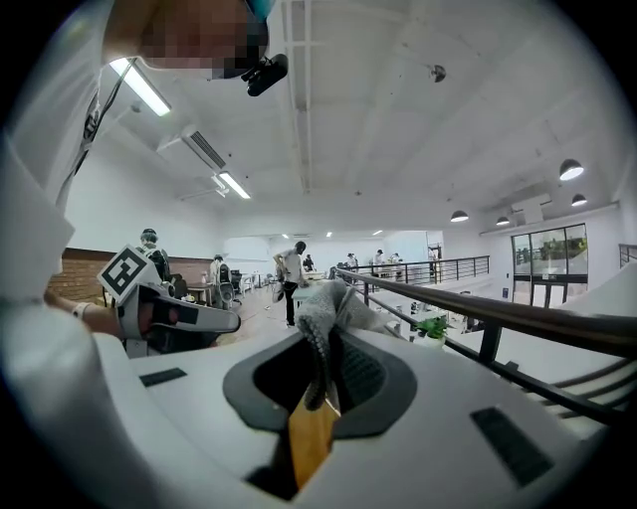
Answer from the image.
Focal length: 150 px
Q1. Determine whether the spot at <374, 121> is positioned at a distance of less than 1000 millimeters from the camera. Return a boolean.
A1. False

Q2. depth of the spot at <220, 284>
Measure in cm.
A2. 319.8 centimeters.

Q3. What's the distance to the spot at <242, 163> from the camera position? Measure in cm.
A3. 283.3 centimeters.

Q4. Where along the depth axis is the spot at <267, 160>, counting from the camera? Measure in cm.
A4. 287.2 centimeters.

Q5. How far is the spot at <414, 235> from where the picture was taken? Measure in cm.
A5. 498.1 centimeters.

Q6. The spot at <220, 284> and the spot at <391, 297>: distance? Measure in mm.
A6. 4881 millimeters.

